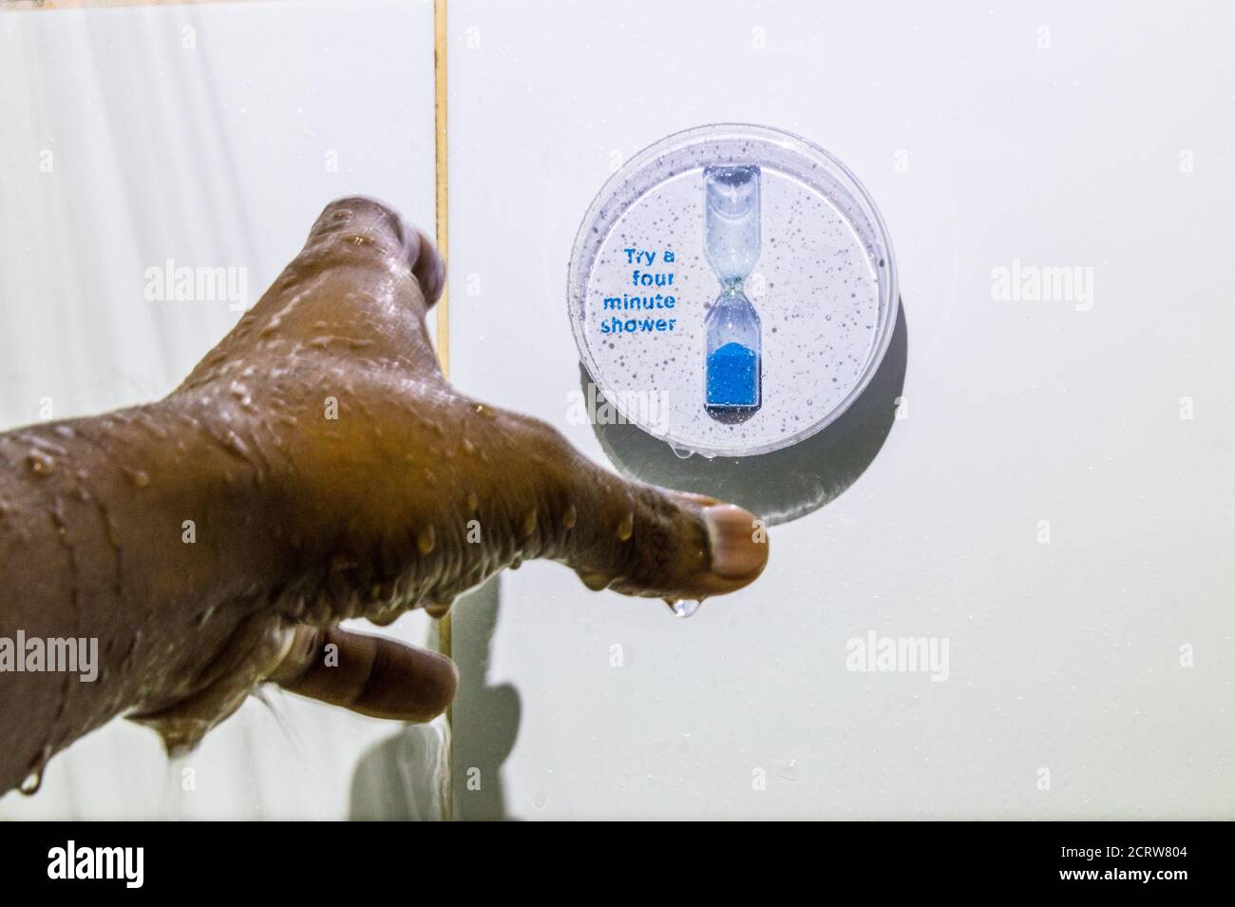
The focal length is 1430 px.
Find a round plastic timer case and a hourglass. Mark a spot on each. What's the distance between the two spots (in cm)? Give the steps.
Round plastic timer case: pixel (732, 291), depth ≈ 31.9 cm
Hourglass: pixel (732, 300), depth ≈ 31.9 cm
Offset across the image ≈ 0.2 cm
Depth offset = 31.9 - 31.9 = 0.0 cm
Straight-line distance = √(offset across the image² + depth offset²) = √(0.2² + 0.0²) = 0.2 cm
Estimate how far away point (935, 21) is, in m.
0.330
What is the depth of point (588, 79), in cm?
33.6
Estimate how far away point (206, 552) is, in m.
0.206
